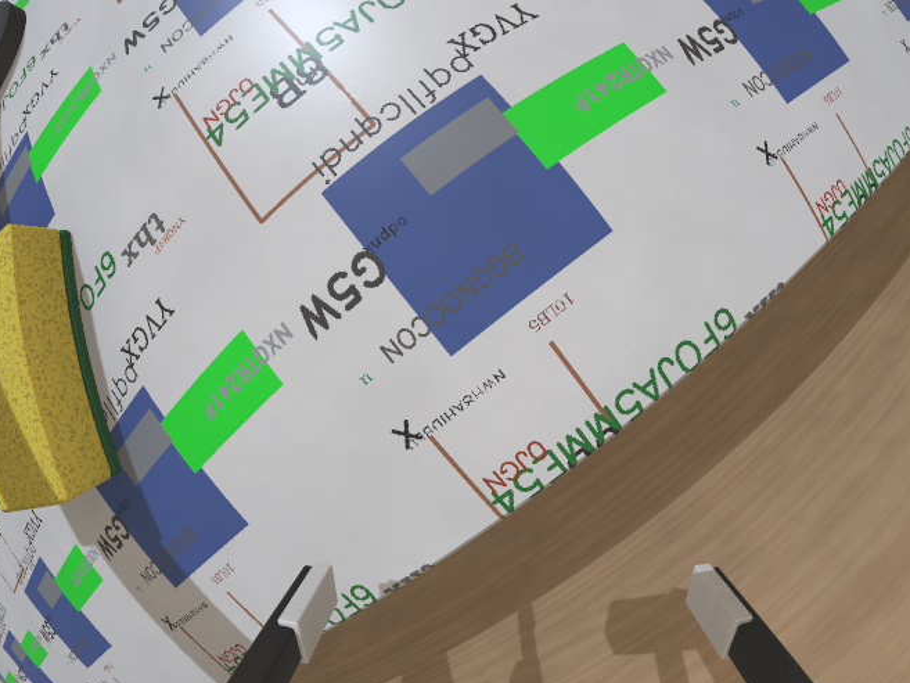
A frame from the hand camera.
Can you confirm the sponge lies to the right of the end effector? No
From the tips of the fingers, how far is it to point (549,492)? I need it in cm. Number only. 37.3
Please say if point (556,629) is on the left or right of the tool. right
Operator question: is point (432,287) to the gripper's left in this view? Yes
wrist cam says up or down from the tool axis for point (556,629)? down
